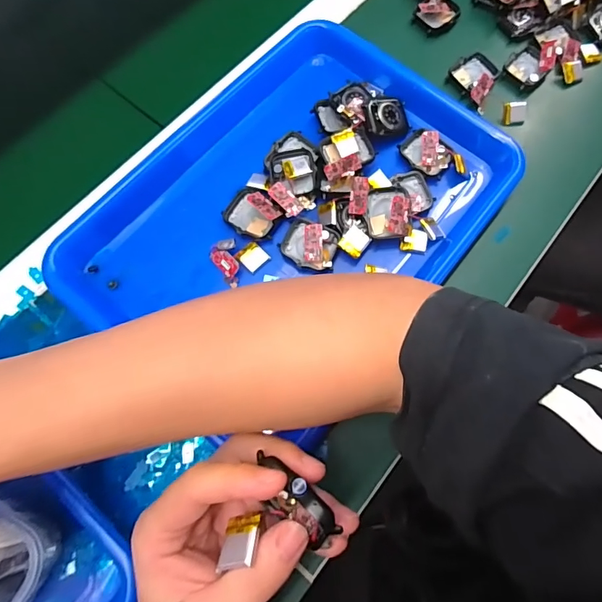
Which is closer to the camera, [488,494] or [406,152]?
[488,494]

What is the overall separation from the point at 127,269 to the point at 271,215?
0.126 metres

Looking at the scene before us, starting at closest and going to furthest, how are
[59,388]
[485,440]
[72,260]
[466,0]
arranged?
[485,440] → [59,388] → [72,260] → [466,0]

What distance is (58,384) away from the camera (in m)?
0.200

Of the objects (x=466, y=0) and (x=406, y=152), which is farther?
(x=466, y=0)

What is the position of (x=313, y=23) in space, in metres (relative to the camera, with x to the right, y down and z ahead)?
(0.012, -0.258, 0.378)

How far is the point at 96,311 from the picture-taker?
0.355 metres

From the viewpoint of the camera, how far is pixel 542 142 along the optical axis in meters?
0.416

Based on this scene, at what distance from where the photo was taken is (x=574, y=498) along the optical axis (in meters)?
0.139

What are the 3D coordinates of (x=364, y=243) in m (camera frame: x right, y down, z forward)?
(0.052, -0.048, 0.340)

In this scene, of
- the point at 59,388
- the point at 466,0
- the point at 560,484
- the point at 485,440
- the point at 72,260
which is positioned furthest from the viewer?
the point at 466,0

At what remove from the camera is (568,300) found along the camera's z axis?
0.588 m

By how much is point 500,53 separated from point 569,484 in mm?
407

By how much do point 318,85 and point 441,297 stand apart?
0.993 ft

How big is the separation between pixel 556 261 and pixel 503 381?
52.5 cm

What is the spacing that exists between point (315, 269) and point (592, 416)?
0.752 feet

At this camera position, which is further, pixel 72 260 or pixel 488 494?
pixel 72 260

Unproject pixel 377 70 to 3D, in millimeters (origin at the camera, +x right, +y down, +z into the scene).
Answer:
(74, -223, 390)

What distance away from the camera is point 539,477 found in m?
0.146

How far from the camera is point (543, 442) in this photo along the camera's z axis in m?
0.151

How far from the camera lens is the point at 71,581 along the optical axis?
33.6 centimetres

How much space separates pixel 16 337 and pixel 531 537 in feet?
1.243

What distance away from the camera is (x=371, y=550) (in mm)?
437
